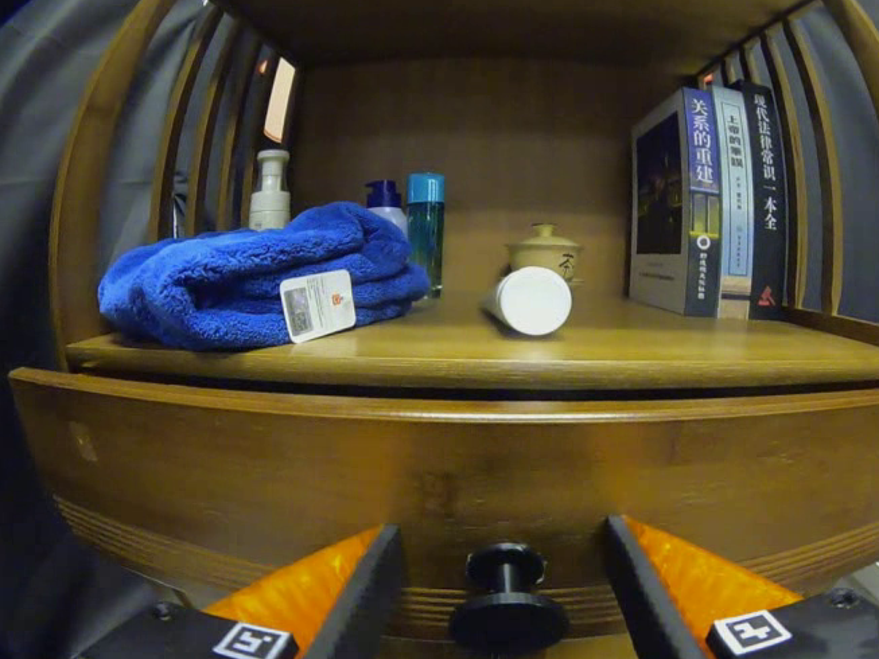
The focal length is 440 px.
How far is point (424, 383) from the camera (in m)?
0.189
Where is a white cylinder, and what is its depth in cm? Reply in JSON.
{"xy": [525, 301], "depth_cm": 23.5}
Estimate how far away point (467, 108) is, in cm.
49.5
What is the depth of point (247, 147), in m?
0.373
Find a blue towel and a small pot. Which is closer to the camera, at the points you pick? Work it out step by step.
Blue towel: at (191, 288), depth ~ 15.9 cm
Small pot: at (544, 250), depth ~ 44.0 cm
Depths: 15.9 < 44.0
Closer: blue towel
